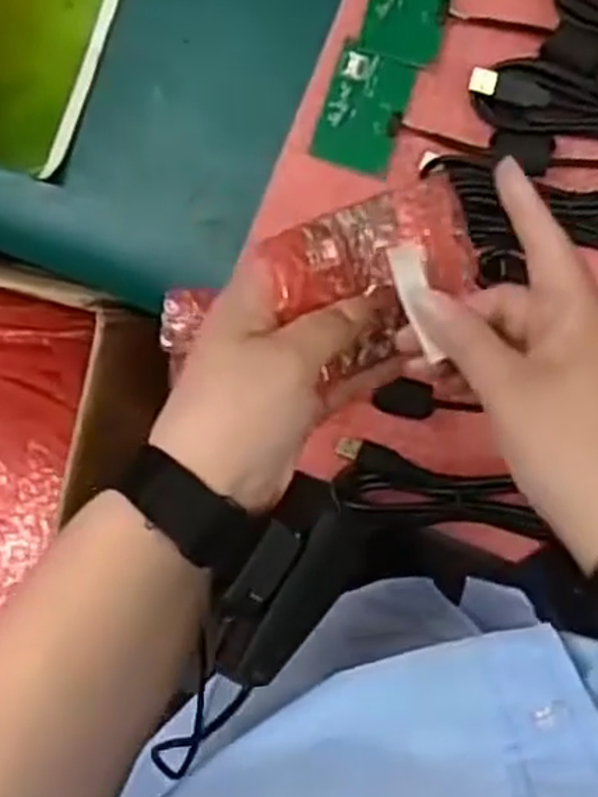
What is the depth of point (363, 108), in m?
0.519
